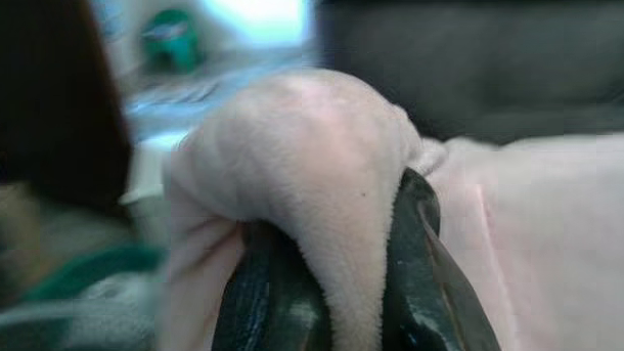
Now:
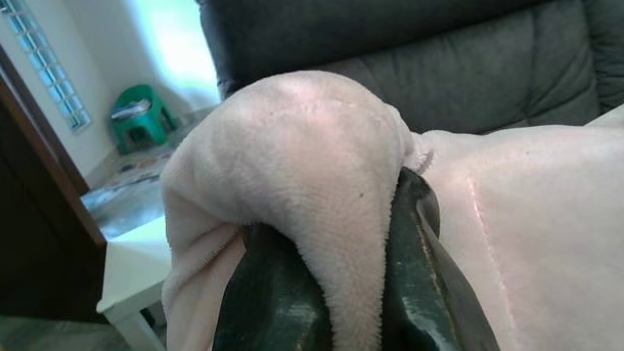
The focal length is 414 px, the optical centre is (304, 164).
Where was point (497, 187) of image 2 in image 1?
moved
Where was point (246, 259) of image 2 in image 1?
on the gripper
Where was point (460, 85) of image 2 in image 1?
[551, 51]
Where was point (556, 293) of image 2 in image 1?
moved
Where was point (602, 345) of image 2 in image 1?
moved
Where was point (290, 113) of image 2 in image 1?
moved
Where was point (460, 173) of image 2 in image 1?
moved
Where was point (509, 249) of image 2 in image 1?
moved
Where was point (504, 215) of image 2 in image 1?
moved
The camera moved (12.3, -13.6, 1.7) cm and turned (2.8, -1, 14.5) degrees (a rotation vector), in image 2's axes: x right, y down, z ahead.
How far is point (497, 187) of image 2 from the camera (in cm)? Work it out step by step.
In image 1: it moved, so can't triangulate
Depth ≈ 10.3 cm
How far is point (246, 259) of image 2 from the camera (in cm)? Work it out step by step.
In image 1: it moves with the camera, so can't triangulate
Depth ≈ 6.4 cm
